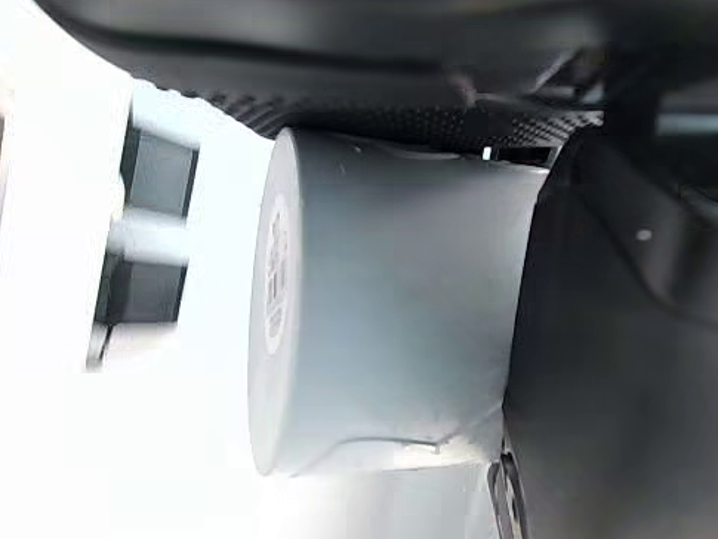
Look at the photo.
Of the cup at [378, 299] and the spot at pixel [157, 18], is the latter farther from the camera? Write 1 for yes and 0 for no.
0
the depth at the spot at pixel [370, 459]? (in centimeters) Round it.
I'd say 7 cm.
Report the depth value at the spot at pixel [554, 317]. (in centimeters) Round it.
Approximately 6 cm.
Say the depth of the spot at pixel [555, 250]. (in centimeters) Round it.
It's roughly 6 cm from the lens.
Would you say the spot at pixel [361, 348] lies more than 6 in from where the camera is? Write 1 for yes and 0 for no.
0
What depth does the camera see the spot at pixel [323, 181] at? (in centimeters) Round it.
It's roughly 7 cm from the lens.
